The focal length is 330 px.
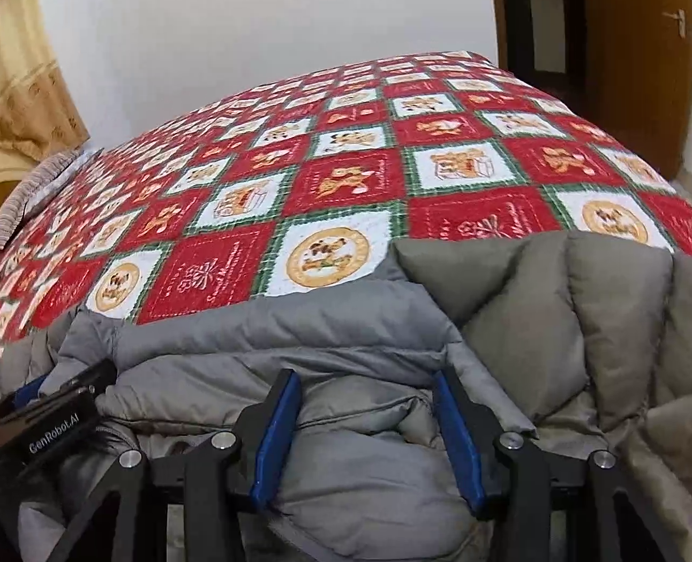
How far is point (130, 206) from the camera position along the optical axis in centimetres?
35.6

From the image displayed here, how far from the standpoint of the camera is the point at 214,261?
21.5 centimetres

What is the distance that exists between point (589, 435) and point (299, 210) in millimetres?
223

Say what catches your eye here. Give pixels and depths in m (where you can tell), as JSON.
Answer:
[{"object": "grey puffer jacket", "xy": [603, 325], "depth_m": 0.092}, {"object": "red patchwork quilt", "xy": [351, 175], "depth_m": 0.261}, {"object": "brown door", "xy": [630, 30]}]

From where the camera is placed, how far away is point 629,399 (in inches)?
2.98

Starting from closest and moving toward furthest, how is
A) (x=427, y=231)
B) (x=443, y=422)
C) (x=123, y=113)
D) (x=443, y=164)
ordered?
(x=443, y=422) → (x=427, y=231) → (x=443, y=164) → (x=123, y=113)

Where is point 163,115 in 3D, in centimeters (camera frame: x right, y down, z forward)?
(-123.3, -110.6, 176.2)

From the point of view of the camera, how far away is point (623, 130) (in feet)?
4.582

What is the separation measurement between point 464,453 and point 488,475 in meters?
0.011

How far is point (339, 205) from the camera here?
23.0 centimetres

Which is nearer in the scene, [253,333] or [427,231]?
[253,333]

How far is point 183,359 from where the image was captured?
0.427 ft

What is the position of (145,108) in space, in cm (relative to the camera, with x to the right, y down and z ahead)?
(-136.5, -117.0, 170.8)

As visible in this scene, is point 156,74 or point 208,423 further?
point 156,74

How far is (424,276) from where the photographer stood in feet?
0.433

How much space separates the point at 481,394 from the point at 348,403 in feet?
0.144

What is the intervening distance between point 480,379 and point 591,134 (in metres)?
0.348

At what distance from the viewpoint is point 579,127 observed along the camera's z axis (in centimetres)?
28.2
